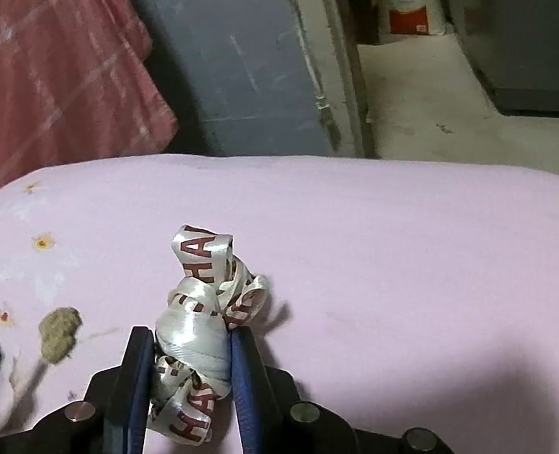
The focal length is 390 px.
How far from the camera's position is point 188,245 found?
0.375 feet

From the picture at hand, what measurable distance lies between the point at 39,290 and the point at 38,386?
0.06 meters

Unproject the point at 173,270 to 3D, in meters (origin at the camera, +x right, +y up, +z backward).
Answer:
(-0.046, -0.019, -0.165)

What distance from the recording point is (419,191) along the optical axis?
16.1 cm

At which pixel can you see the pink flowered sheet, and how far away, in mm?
[411, 272], 136 mm

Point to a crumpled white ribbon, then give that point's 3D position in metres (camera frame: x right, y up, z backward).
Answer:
(199, 329), at (-0.021, -0.028, -0.103)

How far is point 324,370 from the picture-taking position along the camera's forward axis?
0.12 metres

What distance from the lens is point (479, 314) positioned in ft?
0.38

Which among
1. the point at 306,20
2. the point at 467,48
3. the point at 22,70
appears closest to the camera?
the point at 22,70

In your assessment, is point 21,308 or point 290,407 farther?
point 21,308

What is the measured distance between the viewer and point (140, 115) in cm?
48.2

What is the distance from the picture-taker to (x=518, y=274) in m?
0.12

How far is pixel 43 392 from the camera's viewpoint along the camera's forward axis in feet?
0.45

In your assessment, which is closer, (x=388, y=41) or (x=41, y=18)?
(x=41, y=18)

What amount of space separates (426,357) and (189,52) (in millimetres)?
579

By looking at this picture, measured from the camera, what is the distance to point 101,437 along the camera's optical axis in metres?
0.06

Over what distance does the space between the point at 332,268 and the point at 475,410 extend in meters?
0.07

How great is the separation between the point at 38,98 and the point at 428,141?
851mm

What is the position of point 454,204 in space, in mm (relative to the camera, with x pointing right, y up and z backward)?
(74, 9, -151)
